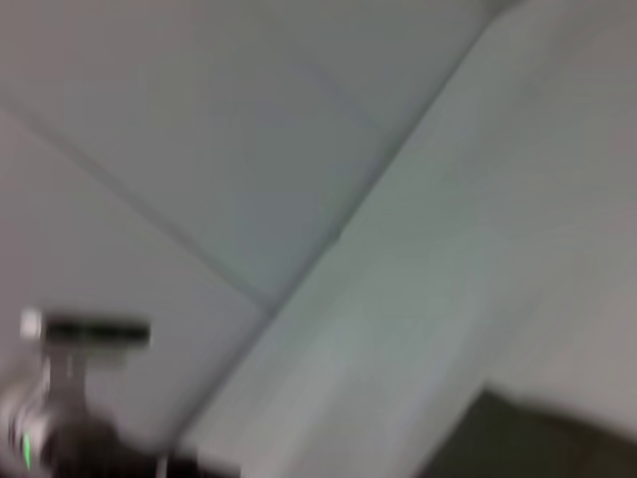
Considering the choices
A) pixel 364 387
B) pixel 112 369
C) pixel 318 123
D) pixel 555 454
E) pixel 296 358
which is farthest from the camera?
pixel 318 123

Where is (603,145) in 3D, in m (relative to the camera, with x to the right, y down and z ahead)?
(0.254, -0.086, 0.553)

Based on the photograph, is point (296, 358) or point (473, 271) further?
point (296, 358)

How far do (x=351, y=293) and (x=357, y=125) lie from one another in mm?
400

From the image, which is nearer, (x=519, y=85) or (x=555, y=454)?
(x=555, y=454)

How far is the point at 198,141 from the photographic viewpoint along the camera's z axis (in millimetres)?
911

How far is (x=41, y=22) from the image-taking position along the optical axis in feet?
2.70

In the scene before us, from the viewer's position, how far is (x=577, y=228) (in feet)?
1.62

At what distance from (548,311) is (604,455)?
0.440 ft

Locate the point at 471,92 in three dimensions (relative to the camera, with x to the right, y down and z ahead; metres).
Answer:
(0.223, -0.225, 0.919)

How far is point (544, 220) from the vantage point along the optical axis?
537 millimetres

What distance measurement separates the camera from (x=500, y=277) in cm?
52.5

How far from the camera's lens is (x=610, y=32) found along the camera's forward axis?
2.323 feet

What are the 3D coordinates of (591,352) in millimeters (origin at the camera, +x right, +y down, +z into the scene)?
(173, 72, 393)

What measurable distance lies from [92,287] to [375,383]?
47.4 cm

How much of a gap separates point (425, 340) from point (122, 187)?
522 mm

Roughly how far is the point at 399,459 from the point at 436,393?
0.06 meters

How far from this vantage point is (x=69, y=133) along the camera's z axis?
83.3 centimetres

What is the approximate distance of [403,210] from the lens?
793 mm

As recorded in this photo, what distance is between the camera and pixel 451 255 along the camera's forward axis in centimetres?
61.6

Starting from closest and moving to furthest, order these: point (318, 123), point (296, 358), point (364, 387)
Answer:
1. point (364, 387)
2. point (296, 358)
3. point (318, 123)

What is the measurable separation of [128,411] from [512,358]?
1.982ft
